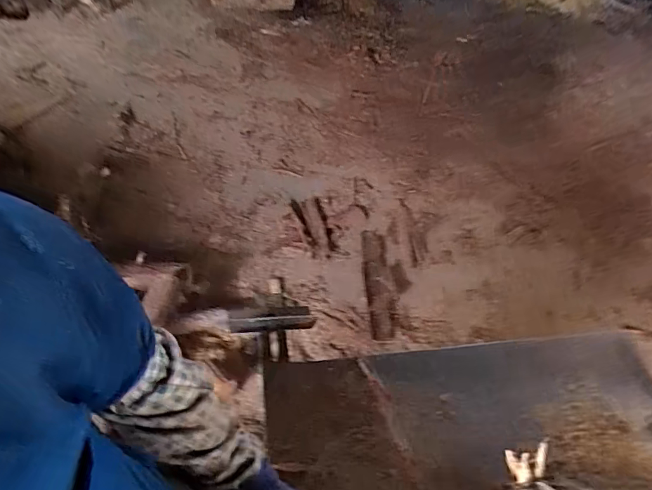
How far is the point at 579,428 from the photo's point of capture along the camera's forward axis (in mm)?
773

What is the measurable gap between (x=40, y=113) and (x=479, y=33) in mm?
2133

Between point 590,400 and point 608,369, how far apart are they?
73 millimetres

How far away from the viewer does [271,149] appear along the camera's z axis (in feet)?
6.653

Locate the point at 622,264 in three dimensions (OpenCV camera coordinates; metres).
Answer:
(1.255, 0.082, 1.883)

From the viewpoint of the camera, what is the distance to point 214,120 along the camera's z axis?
2.051 metres

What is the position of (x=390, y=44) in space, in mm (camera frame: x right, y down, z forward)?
(325, -1015, 2249)

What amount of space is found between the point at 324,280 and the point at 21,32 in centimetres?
190.8

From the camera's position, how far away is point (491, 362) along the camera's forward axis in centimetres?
80.4

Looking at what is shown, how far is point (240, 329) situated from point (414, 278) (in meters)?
1.127

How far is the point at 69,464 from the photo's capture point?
0.228 metres

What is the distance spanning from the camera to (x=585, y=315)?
5.805ft

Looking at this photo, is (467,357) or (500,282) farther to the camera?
(500,282)

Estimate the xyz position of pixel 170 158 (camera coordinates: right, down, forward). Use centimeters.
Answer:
(-66.7, -37.2, 191.2)

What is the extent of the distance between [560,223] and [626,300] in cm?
41.0

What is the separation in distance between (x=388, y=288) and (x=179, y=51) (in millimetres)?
1610

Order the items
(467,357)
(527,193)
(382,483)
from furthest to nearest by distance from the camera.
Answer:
(527,193) > (467,357) > (382,483)

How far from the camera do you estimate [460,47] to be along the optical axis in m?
2.198

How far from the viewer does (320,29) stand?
2.282 meters

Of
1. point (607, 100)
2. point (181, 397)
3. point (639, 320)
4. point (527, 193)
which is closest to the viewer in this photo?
point (181, 397)

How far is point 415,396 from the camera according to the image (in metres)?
0.774

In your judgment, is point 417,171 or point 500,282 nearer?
point 500,282

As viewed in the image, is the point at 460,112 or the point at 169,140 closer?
the point at 169,140
